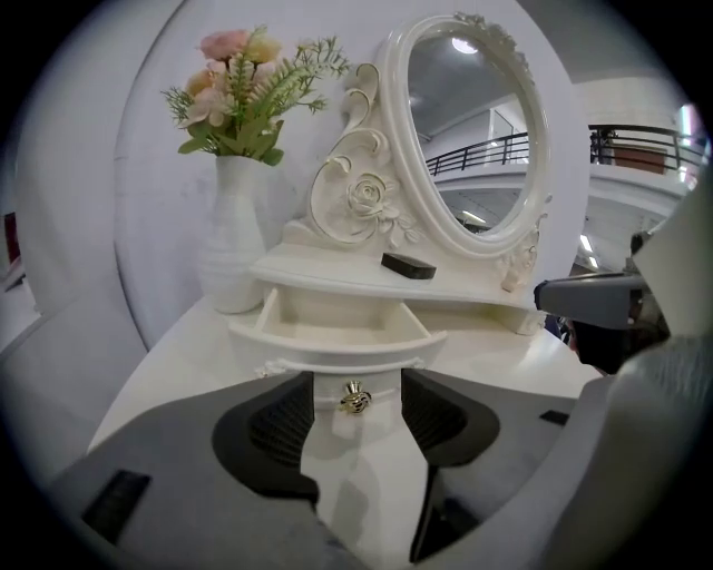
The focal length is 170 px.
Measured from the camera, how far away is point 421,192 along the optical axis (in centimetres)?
25.0

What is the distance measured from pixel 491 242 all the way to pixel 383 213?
0.27 meters

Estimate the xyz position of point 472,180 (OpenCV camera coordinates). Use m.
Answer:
(2.996, -2.682, 3.409)

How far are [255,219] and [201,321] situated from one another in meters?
0.16

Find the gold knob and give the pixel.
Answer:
[355, 396]

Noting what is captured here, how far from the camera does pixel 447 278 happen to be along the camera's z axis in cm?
27.5

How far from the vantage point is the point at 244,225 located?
0.602 feet

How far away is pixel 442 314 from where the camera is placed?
0.35 meters

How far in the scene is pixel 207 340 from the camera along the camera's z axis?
156 millimetres

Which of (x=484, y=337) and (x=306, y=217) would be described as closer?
(x=306, y=217)

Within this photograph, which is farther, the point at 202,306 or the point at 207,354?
the point at 202,306

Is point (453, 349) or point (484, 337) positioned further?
point (484, 337)

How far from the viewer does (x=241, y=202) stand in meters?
0.17

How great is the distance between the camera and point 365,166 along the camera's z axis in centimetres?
23.3

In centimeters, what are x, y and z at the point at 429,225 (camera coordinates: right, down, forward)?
(13.3, -10.9, 28.3)

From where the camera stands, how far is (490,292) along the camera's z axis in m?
0.28

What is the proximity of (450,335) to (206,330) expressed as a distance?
1.263 ft

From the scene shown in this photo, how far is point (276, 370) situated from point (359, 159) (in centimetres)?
28.8
